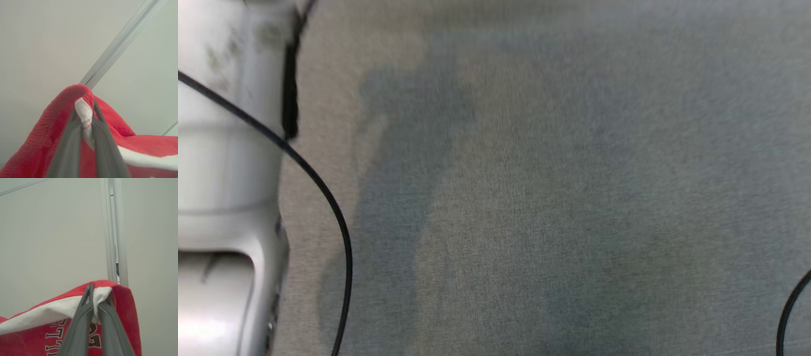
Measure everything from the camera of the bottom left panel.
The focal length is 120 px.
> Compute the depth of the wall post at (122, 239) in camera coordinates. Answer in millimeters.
458 mm
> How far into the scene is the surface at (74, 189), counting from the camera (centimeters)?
51.0 cm
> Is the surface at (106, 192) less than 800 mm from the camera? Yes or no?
yes
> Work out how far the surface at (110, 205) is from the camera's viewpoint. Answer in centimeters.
45.5 cm
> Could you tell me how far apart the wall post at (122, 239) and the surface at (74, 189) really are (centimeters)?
28.3 cm
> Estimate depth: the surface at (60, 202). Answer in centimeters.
53.2 cm
